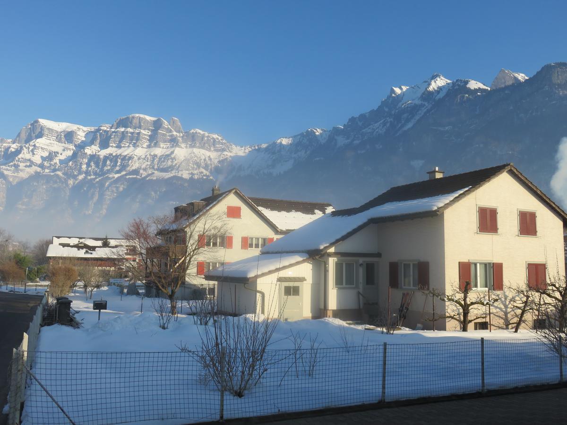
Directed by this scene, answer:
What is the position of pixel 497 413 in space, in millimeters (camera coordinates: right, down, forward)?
(3539, 3321, 8508)

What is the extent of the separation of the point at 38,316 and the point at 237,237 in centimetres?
2824

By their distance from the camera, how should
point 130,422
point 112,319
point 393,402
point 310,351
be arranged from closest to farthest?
point 130,422 < point 393,402 < point 310,351 < point 112,319

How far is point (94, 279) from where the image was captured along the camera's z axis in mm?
48656

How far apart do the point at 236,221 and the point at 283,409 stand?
119 ft

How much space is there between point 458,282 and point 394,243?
3677mm

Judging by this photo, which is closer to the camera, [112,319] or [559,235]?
[112,319]

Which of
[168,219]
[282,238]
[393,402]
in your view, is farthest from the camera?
[168,219]

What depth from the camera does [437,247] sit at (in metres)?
22.0

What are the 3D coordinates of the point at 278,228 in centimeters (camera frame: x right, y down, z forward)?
(-49, 142, 4634)

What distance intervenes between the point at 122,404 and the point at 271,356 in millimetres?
3923

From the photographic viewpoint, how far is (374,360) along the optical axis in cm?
1220

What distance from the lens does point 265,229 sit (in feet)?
151

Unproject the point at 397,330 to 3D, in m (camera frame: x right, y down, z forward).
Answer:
(4.36, 4.50, 19.67)

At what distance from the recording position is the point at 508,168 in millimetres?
23984

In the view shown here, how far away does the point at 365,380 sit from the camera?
1034cm

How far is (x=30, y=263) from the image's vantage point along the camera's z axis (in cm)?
7369

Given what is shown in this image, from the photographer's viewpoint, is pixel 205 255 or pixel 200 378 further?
pixel 205 255

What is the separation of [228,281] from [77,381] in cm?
1527

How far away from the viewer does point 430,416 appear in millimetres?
8250

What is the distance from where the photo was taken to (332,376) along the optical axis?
35.1 feet

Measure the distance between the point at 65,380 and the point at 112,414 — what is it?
2.33 meters

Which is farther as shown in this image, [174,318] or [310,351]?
[174,318]
